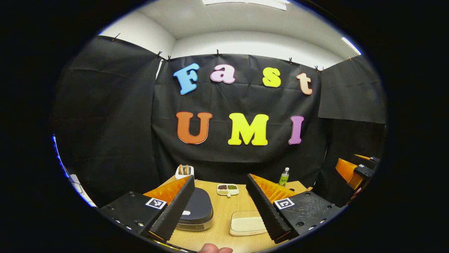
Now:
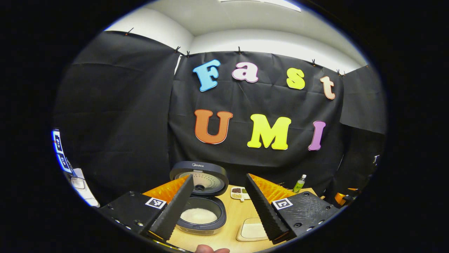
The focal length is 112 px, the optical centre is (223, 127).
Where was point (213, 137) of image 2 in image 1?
[195, 137]
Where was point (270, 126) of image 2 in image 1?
[249, 124]
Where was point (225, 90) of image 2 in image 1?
[204, 92]
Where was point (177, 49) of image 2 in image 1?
[159, 54]
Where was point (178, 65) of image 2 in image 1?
[159, 69]
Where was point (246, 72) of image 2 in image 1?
[223, 74]
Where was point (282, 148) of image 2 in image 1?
[262, 143]
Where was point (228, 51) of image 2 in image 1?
[207, 54]
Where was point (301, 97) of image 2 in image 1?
[277, 94]
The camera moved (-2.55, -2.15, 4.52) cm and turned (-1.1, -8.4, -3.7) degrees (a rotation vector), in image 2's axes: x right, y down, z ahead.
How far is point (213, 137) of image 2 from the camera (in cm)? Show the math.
In image 1: (195, 137)
Lens distortion: small
Corrected for the turn = (195, 137) rotated by (1.1, 8.4, 3.7) degrees = (211, 133)
Shift in y = 133 - 137 = -4 px, too small to triangulate
Depth by eye ≈ 87.3 cm
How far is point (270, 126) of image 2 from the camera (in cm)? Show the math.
In image 1: (249, 124)
Lens distortion: small
Corrected for the turn = (249, 124) rotated by (1.1, 8.4, 3.7) degrees = (267, 124)
Shift in x = 267 - 270 = -3 px, too small to triangulate
Depth by eye ≈ 80.4 cm
